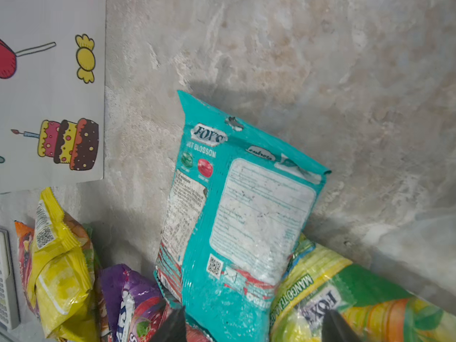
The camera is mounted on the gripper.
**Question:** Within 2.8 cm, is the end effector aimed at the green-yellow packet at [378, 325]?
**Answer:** nope

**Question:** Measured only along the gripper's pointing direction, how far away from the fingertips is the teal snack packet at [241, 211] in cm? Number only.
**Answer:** 6.7

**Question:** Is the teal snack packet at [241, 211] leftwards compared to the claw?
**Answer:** yep

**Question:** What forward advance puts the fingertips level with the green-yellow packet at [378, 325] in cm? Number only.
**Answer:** 1.6

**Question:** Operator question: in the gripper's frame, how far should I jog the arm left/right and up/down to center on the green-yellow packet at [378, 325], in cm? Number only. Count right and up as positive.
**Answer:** (5.8, -2.3)

